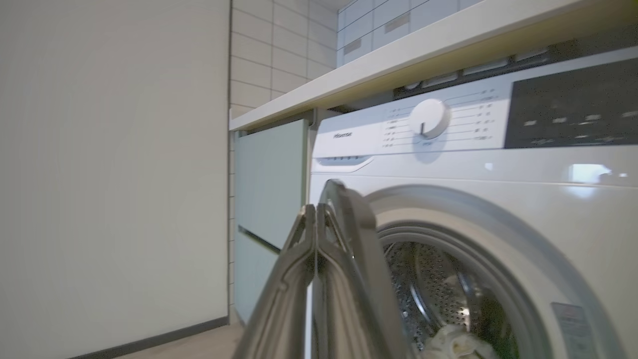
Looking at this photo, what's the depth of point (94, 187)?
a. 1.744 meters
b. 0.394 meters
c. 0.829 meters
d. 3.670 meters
c. 0.829 meters
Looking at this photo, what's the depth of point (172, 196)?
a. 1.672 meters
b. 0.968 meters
b. 0.968 meters
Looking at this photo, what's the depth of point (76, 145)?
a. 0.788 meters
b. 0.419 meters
a. 0.788 meters
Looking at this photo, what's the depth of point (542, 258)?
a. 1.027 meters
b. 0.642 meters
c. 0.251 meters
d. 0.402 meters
c. 0.251 meters
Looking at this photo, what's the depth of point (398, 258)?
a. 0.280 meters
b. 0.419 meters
b. 0.419 meters
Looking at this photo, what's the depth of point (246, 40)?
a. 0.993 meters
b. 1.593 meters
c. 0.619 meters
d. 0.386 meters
a. 0.993 meters
